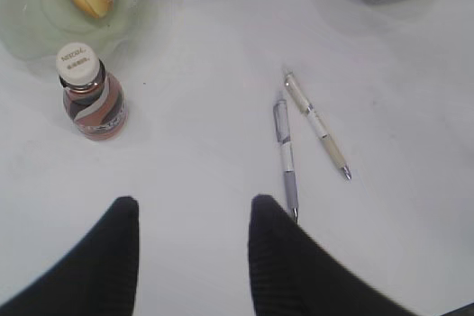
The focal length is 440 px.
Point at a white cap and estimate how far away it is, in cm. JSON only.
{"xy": [76, 62], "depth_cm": 34.5}
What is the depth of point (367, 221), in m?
0.488
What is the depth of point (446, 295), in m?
0.471
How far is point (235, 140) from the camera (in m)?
0.503
